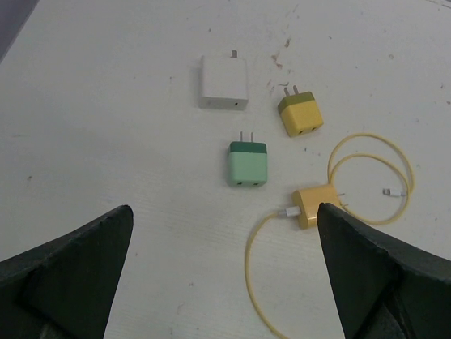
Operator: From the middle of the image, which direction, left or right, should a sideways sweep go so that it meets the yellow charger near (298, 109) on its way to the border?
Robot: Right
Operator: Suppose the yellow charger near (298, 109) and a cup placed at the exact middle of the image trade positions. Which way does the yellow charger near (298, 109) travel, right or left?
Robot: Left
Operator: Reading the photo row by row from the top, which of the green charger near (248, 156) or the white charger near (224, 91) would you reach first?
Robot: The white charger
